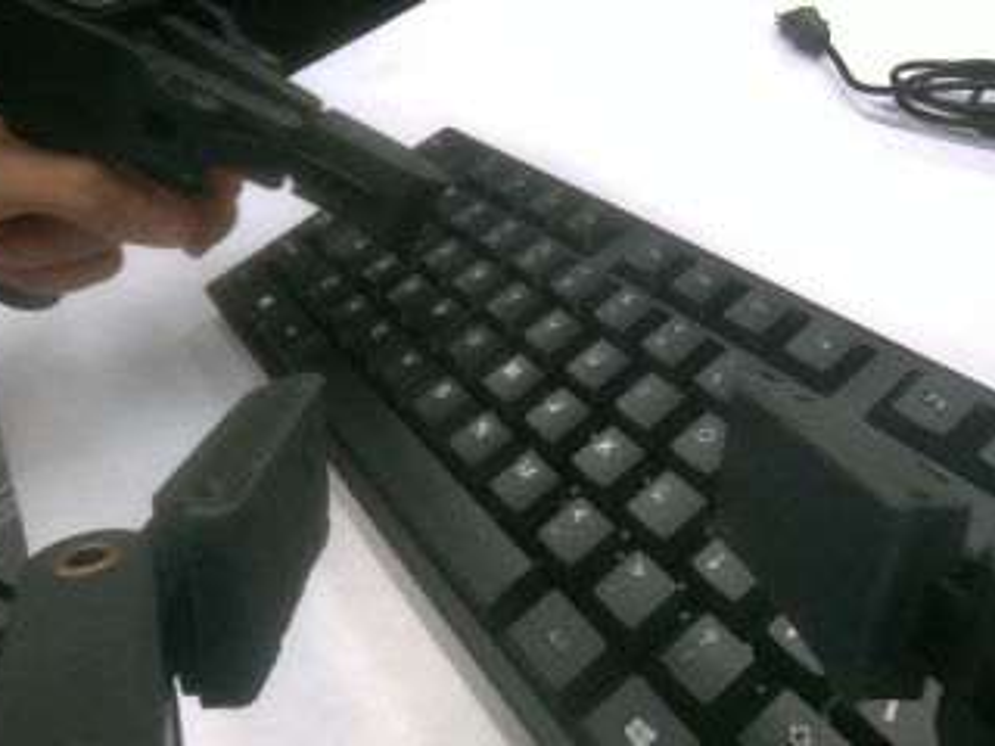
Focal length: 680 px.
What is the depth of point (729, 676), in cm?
12.8
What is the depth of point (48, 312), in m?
0.32
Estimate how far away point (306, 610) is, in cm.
18.4
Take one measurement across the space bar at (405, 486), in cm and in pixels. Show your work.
Physical size ≈ 1.6 cm
Opposite edges: (389, 502), (435, 460)
Size in the image = √((435 - 389)² + (502 - 460)²) = 62 px
